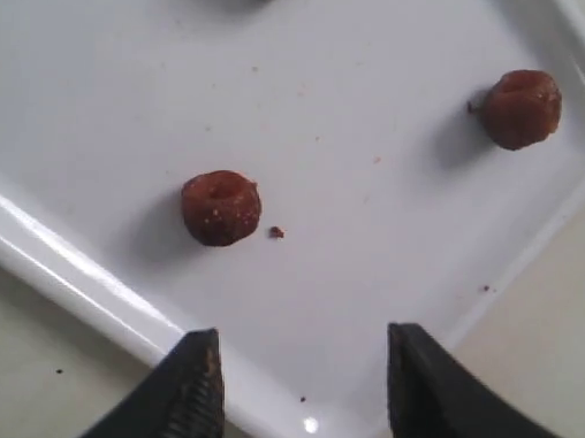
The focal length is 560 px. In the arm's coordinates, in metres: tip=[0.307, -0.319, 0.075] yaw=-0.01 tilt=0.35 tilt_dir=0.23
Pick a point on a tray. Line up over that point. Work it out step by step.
Tray: at (91, 87)
Where the gripper would land: (219, 248)
Offset right in the picture ≈ -0.037 m
Offset up in the picture ≈ 0.054 m
Picture right, in the arm's axes = (cos(yaw), sin(yaw)) = (cos(-0.01), sin(-0.01)) = (1.000, -0.010)
Picture up, in the arm's axes = (-sin(yaw), cos(yaw)) = (0.010, 1.000)
Move = offset right × picture right + offset up × picture up = -0.037 × (1.000, -0.010) + 0.054 × (0.010, 1.000) = (-0.036, 0.054) m
Goal = tip + move = (0.307, -0.319) + (-0.036, 0.054) = (0.271, -0.265) m
Distance to move = √((-0.036)² + 0.054²) = 0.065 m
Already lined up (within 0.02 m)? 0.065 ≥ 0.02, so no
